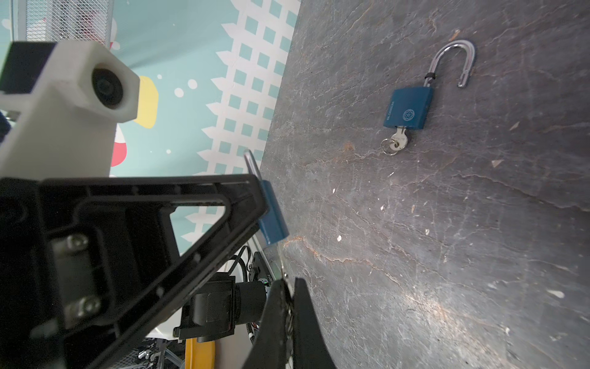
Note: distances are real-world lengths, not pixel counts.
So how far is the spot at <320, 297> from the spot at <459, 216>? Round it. Roughly 19 centimeters
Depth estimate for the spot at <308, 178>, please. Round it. Roughly 35 centimeters
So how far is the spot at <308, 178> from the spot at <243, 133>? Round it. Roughly 32 centimeters
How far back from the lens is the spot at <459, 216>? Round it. Roughly 16 centimeters
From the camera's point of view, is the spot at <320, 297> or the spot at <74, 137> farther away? The spot at <320, 297>
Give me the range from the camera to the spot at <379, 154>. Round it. Roughly 23 centimeters
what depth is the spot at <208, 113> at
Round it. Roughly 55 centimeters
